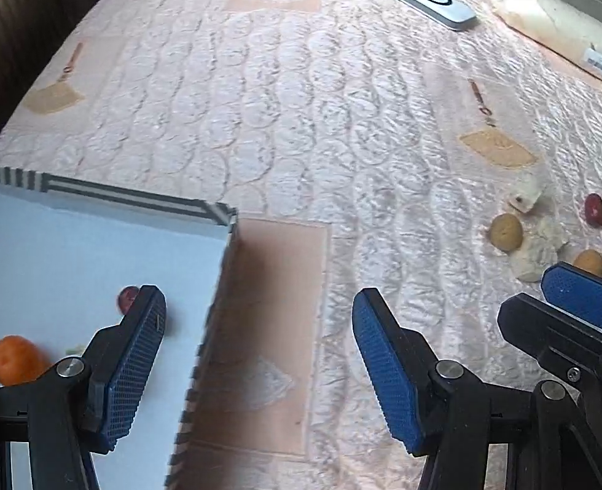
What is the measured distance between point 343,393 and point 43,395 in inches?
6.08

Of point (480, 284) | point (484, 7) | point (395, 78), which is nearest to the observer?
point (480, 284)

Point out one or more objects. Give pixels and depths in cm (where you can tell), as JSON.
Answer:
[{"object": "striped-rim tray", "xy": [214, 296], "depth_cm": 16.8}, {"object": "bare quilted bed", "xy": [263, 99], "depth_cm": 27.4}, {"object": "red date", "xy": [128, 297]}]

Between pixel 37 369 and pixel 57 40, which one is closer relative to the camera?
pixel 37 369

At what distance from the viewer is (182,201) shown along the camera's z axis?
190 millimetres

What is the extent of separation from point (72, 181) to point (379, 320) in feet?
0.613

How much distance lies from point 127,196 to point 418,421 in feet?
0.605

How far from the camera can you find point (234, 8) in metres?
0.336

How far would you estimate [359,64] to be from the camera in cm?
30.2

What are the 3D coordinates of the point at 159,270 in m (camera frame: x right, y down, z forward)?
(-0.081, 0.016, 0.208)

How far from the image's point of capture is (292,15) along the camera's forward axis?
33.5 cm

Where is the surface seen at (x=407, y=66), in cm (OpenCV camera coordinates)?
(10.2, -15.9, 30.9)

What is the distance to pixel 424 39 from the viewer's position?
1.096ft

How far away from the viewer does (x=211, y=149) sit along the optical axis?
250 mm

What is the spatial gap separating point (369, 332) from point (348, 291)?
10.5cm

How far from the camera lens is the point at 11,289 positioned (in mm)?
190

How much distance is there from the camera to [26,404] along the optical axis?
0.063m

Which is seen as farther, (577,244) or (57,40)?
(57,40)
